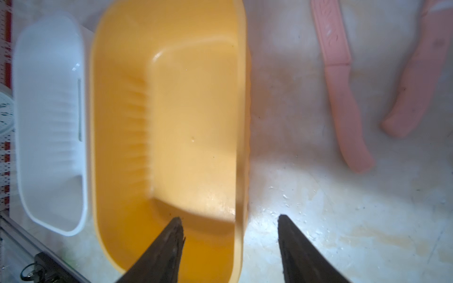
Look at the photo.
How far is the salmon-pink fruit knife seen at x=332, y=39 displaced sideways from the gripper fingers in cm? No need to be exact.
9cm to the right
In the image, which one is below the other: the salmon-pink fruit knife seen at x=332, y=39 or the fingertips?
the fingertips
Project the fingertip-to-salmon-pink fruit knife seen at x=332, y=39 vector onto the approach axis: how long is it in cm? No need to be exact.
10cm
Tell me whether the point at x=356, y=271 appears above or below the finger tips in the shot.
below
